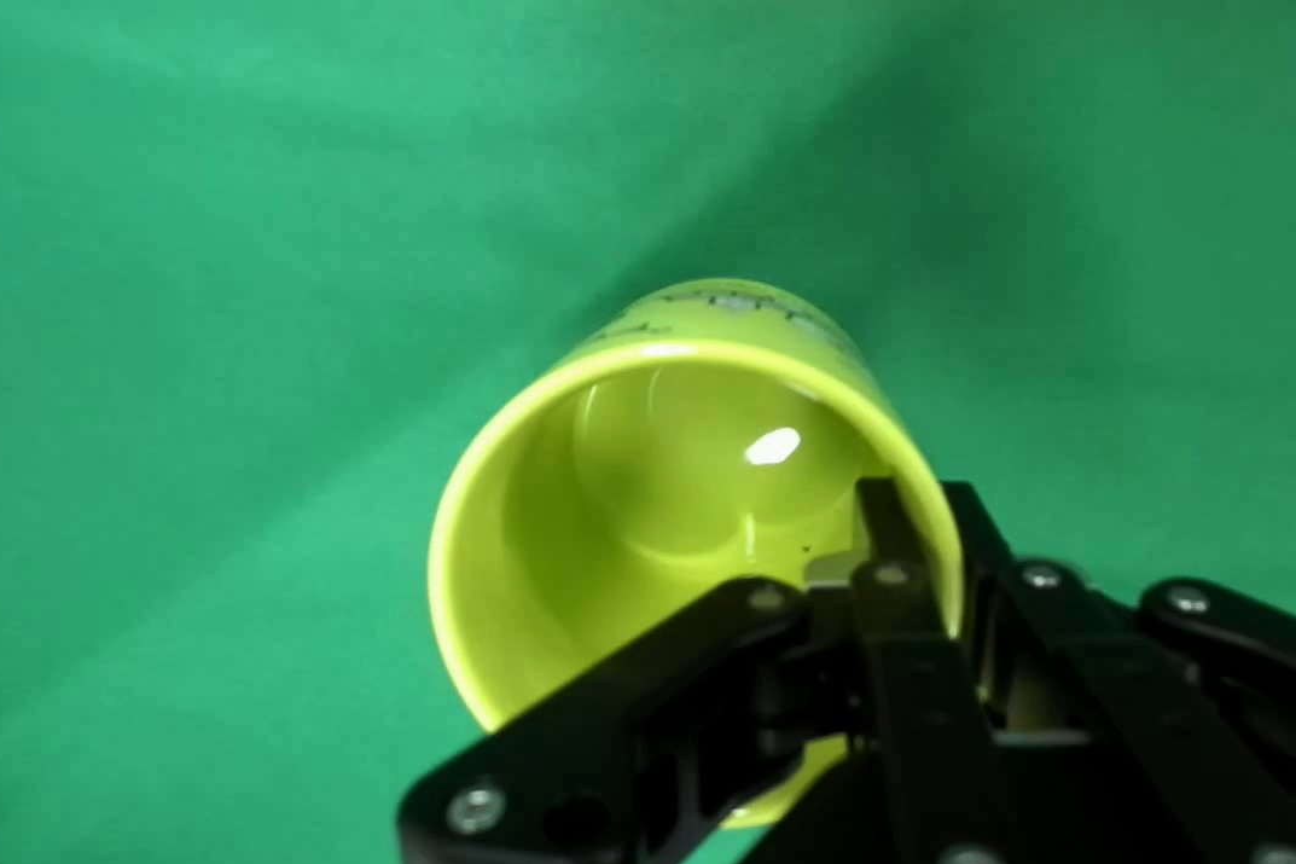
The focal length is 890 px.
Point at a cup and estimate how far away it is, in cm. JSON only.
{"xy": [656, 475], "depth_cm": 22.5}
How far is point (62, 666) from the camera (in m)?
0.25
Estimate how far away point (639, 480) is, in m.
0.22
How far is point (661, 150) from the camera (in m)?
0.22
